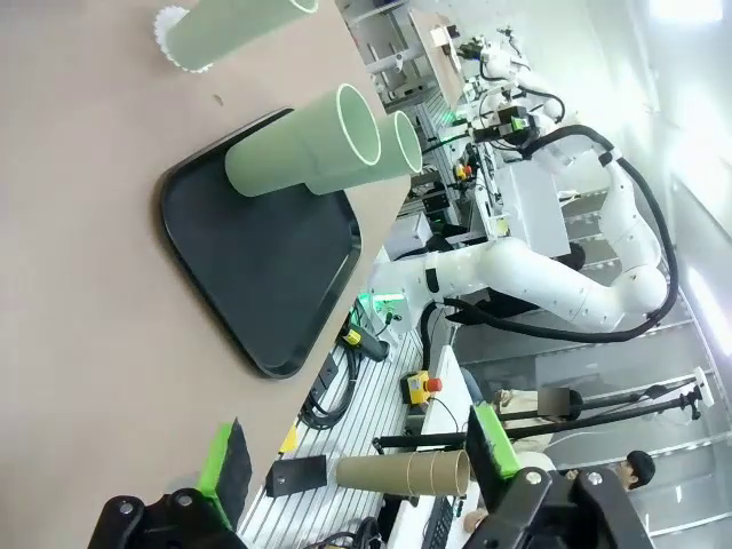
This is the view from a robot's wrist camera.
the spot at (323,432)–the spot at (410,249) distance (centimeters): 168.4
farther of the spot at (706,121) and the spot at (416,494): spot at (706,121)
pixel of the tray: (264,252)
